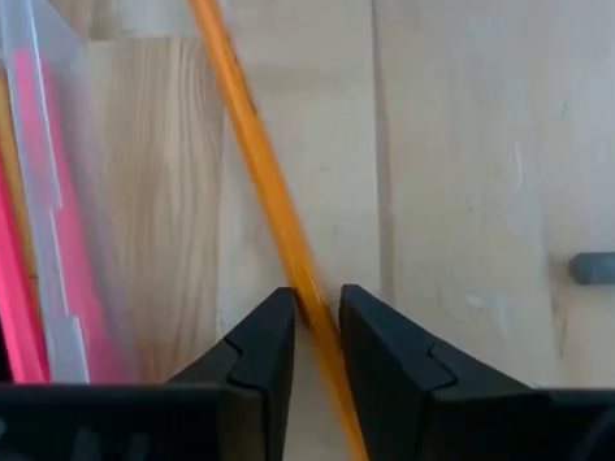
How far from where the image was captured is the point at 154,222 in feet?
0.39

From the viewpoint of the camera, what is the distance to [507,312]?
0.11 metres

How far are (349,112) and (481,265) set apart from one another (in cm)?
5.6

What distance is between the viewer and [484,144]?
121 mm

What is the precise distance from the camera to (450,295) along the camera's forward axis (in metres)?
0.11

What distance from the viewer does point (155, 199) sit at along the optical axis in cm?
11.9

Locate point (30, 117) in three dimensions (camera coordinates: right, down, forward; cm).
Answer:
(-8.1, -3.3, 11.7)

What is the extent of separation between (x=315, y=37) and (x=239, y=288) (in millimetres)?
78

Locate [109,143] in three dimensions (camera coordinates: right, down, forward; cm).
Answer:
(-5.9, -2.6, 12.1)

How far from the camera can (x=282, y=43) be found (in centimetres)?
12.6

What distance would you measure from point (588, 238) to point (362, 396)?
0.08 m

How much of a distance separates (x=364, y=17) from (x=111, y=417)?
0.416 ft

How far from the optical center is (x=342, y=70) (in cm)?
12.5

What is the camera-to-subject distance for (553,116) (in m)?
0.12

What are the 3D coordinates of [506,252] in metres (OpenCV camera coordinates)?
(0.053, 0.006, 0.116)

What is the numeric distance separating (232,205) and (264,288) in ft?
0.08

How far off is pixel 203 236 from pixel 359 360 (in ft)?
0.18

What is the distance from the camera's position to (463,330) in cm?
11.1
